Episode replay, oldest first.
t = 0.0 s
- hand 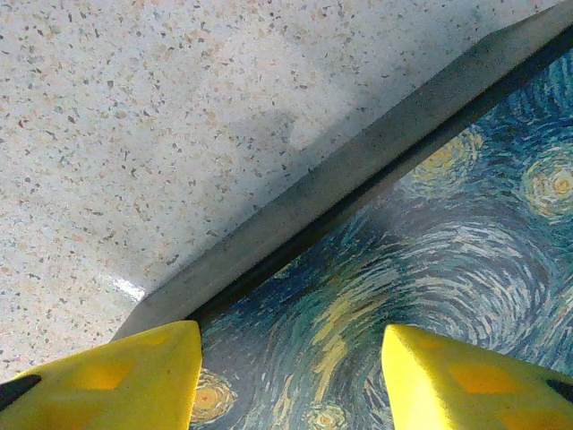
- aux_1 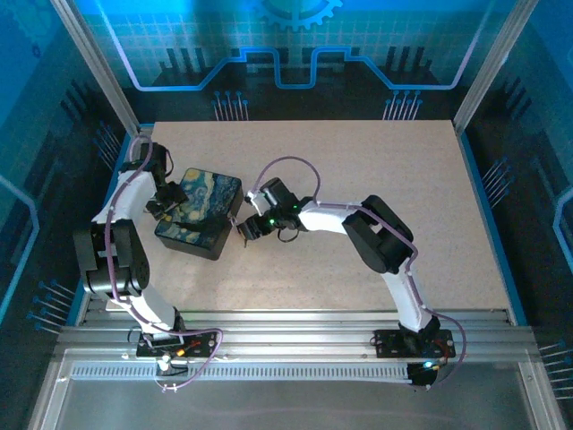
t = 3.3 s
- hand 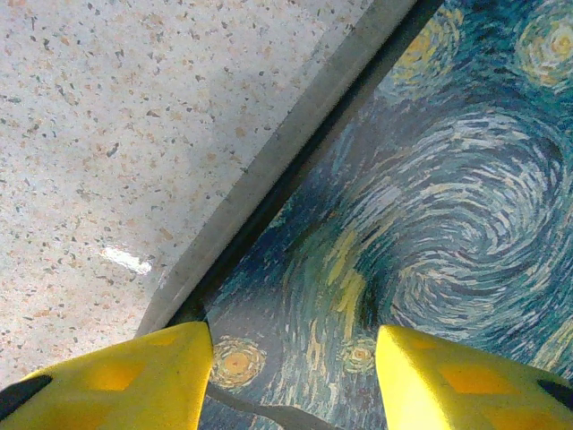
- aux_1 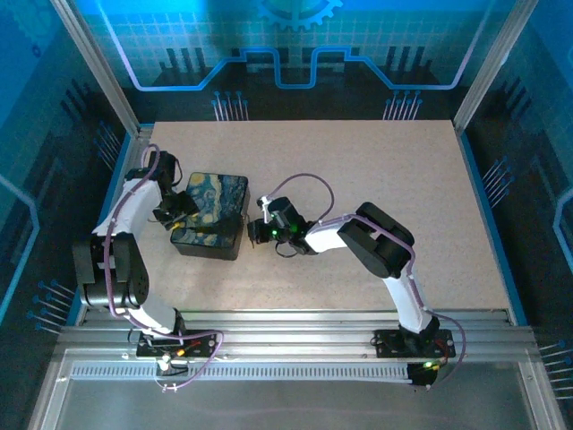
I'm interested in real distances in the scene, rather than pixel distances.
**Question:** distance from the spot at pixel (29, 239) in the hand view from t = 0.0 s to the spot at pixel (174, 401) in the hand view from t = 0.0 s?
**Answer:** 139 mm

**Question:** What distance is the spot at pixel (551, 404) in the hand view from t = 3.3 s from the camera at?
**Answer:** 59 mm

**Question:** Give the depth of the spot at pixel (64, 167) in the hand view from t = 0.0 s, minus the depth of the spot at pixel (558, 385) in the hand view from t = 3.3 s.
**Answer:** 97 mm

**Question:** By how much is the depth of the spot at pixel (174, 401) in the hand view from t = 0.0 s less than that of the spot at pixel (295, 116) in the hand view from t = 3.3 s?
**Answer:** 83 mm

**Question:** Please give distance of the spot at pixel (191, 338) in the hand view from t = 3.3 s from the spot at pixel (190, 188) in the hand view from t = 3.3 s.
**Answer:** 94 mm

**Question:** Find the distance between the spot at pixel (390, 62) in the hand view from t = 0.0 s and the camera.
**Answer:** 162 mm

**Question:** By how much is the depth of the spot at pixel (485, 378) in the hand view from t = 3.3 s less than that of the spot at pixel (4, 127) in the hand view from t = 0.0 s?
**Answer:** 89 mm

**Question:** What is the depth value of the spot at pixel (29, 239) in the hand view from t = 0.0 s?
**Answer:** 168 mm

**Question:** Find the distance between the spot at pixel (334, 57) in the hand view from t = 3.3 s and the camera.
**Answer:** 154 mm

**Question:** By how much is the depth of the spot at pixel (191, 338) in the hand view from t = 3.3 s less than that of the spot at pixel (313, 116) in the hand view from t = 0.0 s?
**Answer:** 82 mm

